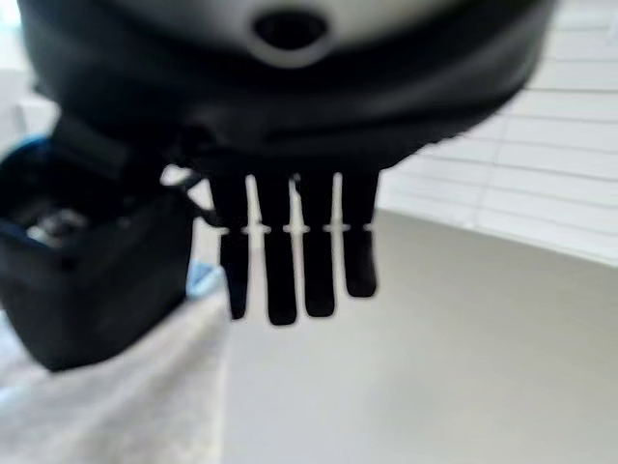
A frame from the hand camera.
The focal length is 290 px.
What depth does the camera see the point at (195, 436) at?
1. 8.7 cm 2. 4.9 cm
1
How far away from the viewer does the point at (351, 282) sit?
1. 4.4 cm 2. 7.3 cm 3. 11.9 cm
3
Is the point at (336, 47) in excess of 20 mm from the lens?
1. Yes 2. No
1
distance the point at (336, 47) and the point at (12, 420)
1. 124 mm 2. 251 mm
1
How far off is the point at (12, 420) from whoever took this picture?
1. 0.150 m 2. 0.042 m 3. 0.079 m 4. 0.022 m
3
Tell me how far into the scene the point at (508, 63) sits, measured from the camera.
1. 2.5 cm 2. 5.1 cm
2
